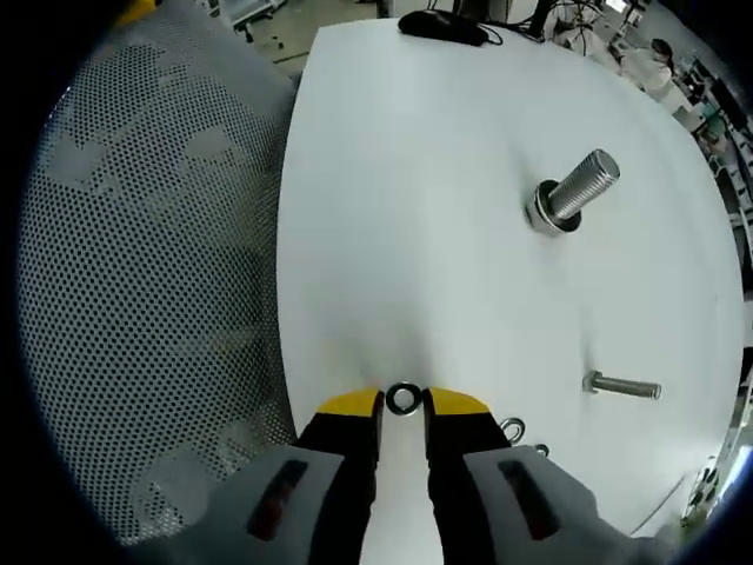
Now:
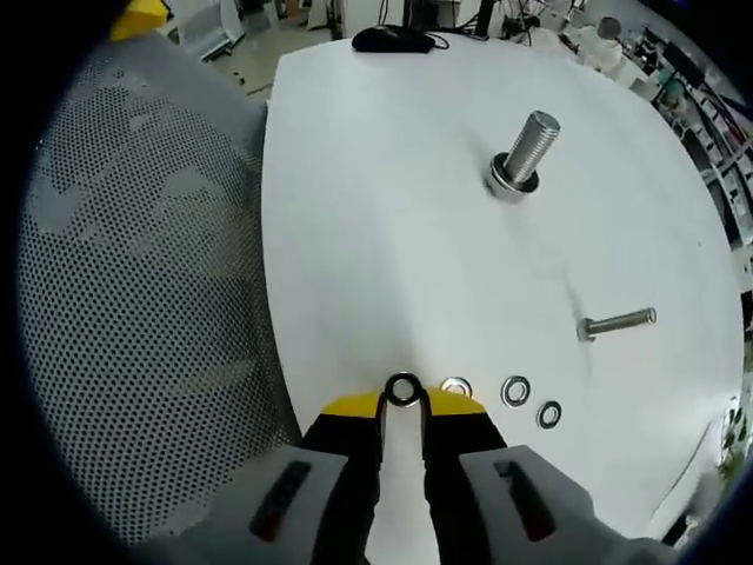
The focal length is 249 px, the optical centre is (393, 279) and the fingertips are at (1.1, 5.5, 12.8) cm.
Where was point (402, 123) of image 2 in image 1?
[446, 124]
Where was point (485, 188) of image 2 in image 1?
[523, 215]
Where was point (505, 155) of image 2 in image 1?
[552, 186]
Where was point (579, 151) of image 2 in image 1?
[624, 188]
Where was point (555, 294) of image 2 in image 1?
[571, 342]
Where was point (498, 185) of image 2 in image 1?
[537, 215]
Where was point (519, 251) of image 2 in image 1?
[545, 291]
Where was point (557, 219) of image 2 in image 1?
[589, 261]
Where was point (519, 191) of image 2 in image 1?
[558, 227]
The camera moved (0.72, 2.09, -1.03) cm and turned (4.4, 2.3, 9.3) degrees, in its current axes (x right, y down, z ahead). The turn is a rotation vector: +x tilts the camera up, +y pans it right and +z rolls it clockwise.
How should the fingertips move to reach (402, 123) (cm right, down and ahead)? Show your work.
Match in image 1: (446, 124)
Lens distortion: significant, but it mostly cancels in the depth
With the camera's turn undone = (446, 124) rotated by (-4.4, -2.3, -9.3) degrees = (411, 145)
Parallax in y = 145 - 123 = 22 px
Pixels from centre = 145 - 279 = -134 px
Depth = (focal length * move down - pixels from centre * move ahead) / parallax = (249 * 2.09 - (-134) * (-1.03)) / 22 = (520.41 - 138.02) / 22 = 382.39 / 22 = 17.4 cm
Right of the camera ≈ 0.7 cm
Down from the camera ≈ -12.8 cm
From the fingertips = (right, down, depth) - fingertips = (0.7, -12.8, 17.4) - (1.1, 5.5, 12.8) = (-0.4, -18.3, 4.6) cm
Between the fingers? no
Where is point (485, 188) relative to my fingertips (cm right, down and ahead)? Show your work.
Match in image 1: (523, 215)
Lens distortion: significant, but it mostly cancels in the depth
With the camera's turn undone = (523, 215) rotated by (-4.4, -2.3, -9.3) degrees = (498, 217)
Parallax in y = 217 - 188 = 29 px
Pixels from centre = 217 - 279 = -62 px
Depth = (focal length * move down - pixels from centre * move ahead) / parallax = (249 * 2.09 - (-62) * (-1.03)) / 29 = (520.41 - 63.86) / 29 = 456.55 / 29 = 15.7 cm
Right of the camera ≈ 6.4 cm
Down from the camera ≈ -6.3 cm
From the fingertips = (right, down, depth) - fingertips = (6.4, -6.3, 15.7) - (1.1, 5.5, 12.8) = (5.3, -11.8, 2.9) cm
Between the fingers? no
